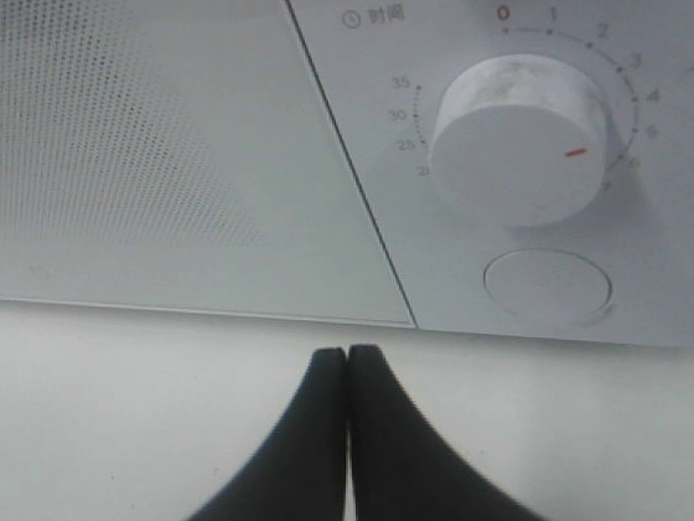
Of the two, the spot at x=671, y=118 and the round button near x=547, y=287, the one nearest the camera is the spot at x=671, y=118.
Measured from the camera, the spot at x=77, y=225 is 23 centimeters away.
From the lens, the spot at x=534, y=367 is about 22 centimeters away.
The vector from the spot at x=227, y=453 to the round button near x=547, y=287 has a length of 13 centimeters.
